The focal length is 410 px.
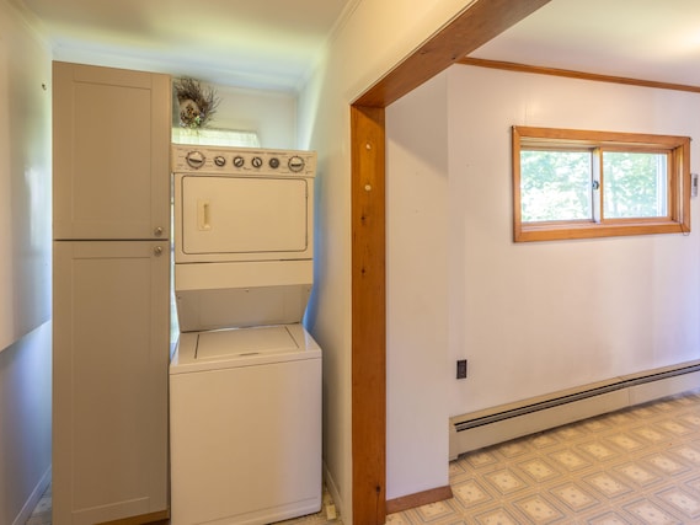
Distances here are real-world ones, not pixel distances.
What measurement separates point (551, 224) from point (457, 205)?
0.78m

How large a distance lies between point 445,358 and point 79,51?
2.40 metres

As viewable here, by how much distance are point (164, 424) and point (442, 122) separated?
6.06 ft

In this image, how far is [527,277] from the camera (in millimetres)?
2538

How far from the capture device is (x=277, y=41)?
1.98m

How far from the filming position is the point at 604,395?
2.69 metres

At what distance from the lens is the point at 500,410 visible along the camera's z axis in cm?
241

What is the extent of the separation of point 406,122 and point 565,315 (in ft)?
5.74

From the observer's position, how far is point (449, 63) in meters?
1.23

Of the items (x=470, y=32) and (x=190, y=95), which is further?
(x=190, y=95)

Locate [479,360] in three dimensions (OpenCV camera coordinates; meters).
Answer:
(0.78, 0.59, 2.42)

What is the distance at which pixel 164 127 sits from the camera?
68.8 inches

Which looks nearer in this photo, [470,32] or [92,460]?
[470,32]

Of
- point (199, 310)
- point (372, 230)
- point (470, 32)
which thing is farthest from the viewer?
point (199, 310)

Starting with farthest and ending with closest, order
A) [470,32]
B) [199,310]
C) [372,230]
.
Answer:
[199,310], [372,230], [470,32]

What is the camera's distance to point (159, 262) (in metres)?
1.78

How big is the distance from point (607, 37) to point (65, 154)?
8.58ft

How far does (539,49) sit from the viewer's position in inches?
87.1

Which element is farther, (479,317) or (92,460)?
(479,317)

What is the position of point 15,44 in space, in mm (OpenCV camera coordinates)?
(-1354, -882, 1672)

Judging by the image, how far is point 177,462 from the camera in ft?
5.53

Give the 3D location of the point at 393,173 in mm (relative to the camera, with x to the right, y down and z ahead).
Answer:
(188, -384, 1761)

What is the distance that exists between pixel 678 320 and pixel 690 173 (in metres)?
1.12
